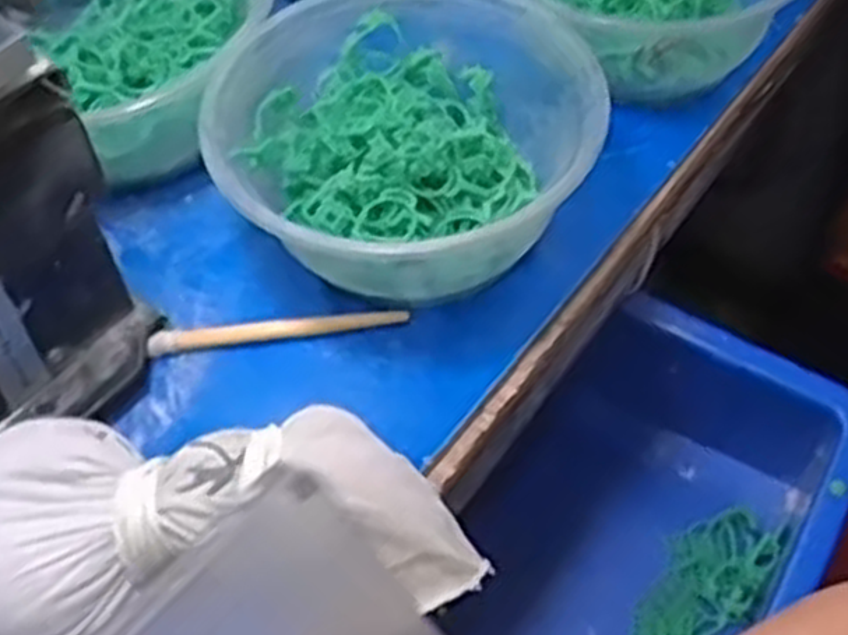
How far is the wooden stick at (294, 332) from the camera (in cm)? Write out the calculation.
Opposite edges: (146, 346), (409, 312)
Real span ≈ 9.3 cm
Span in pixels = √((409 - 146)² + (346 - 312)²) = 265 px
Focal length ≈ 1090 px
Depth = focal length · real span / span in pixels = 1090 · 9.3 / 265 = 38.3 cm
